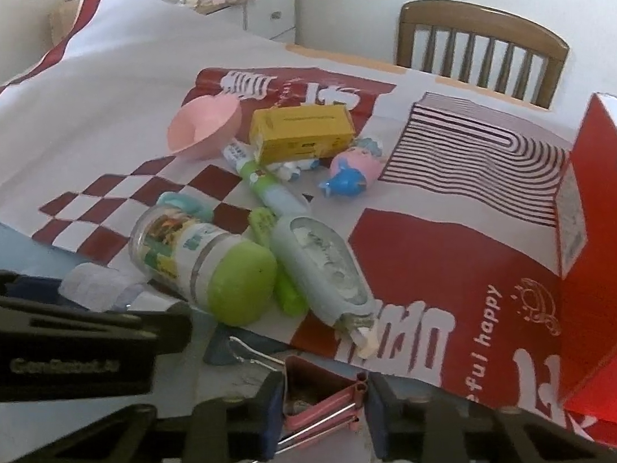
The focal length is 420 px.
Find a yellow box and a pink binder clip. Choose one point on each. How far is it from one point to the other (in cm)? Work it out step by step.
Yellow box: pixel (302, 132), depth ~ 28.4 cm
Pink binder clip: pixel (322, 409), depth ~ 12.7 cm
Offset across the image ~ 14.7 cm
Depth offset = 28.4 - 12.7 = 15.7 cm
Total distance = sqrt(offset across the image**2 + depth offset**2) = sqrt(14.7**2 + 15.7**2) = 21.5 cm
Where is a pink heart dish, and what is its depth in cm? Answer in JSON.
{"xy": [202, 126], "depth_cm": 32.8}
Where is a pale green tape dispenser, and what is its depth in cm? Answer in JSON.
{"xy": [322, 273], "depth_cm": 22.2}
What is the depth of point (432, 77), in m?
0.497
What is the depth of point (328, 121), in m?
0.294
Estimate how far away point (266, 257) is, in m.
0.212
